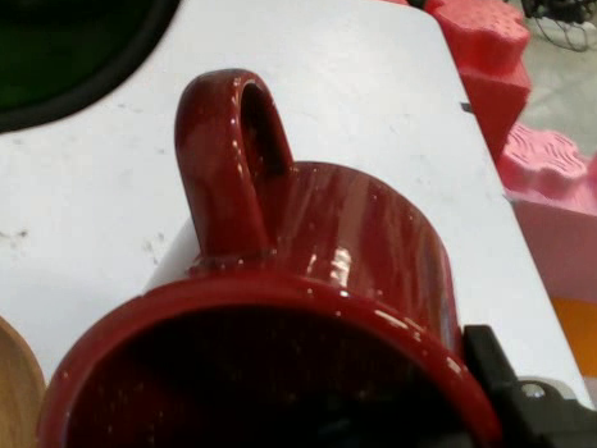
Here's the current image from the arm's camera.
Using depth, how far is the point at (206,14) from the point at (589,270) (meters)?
0.686 m.
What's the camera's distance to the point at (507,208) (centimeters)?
52.7 cm.
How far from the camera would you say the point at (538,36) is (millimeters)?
2427 mm.
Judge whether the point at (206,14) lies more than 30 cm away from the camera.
Yes.
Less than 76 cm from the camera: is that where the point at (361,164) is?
Yes.
